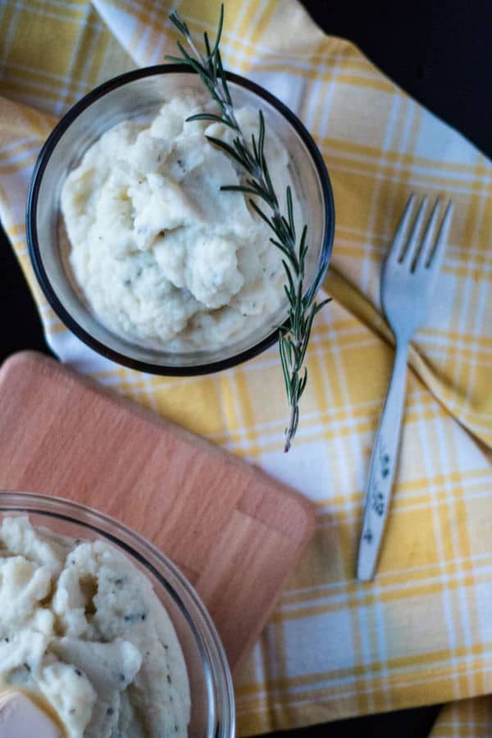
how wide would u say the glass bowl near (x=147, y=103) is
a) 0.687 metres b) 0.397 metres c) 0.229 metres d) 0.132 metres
d
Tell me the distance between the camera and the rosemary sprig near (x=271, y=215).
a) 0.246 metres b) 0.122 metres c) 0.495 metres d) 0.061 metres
c
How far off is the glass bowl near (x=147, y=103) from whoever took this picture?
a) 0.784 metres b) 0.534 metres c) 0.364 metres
b
